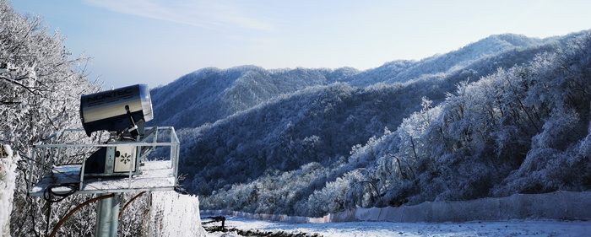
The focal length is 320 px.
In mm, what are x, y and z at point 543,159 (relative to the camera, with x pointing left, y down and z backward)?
(-16403, 2738, -21266)

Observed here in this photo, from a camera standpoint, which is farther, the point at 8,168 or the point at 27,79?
the point at 27,79

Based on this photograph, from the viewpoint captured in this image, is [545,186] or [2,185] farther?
[545,186]

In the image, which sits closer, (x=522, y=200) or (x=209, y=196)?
(x=522, y=200)

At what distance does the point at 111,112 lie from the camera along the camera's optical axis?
644cm

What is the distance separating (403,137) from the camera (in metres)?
35.9

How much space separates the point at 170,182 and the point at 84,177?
5.97 ft

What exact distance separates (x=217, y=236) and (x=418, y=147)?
24.1 m

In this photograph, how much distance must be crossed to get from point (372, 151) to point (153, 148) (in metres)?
46.1

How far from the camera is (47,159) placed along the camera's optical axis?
38.0 feet

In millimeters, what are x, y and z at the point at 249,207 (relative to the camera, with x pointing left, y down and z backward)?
(8034, 15479, -56094)

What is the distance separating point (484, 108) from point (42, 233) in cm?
3222

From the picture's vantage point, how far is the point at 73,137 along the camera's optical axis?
13.8m

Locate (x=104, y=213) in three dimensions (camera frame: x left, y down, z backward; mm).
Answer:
(3476, 1734, -5840)

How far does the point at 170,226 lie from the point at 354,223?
17.9m

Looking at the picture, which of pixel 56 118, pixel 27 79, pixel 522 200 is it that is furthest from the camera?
pixel 522 200

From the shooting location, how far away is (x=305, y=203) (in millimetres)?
46719

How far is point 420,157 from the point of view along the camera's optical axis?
104ft

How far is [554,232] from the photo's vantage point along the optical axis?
11758mm

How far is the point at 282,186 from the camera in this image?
6166cm

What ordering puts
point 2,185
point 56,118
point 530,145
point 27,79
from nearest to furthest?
point 2,185, point 27,79, point 56,118, point 530,145

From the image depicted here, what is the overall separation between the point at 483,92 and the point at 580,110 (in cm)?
735

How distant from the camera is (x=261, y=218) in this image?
1603 inches
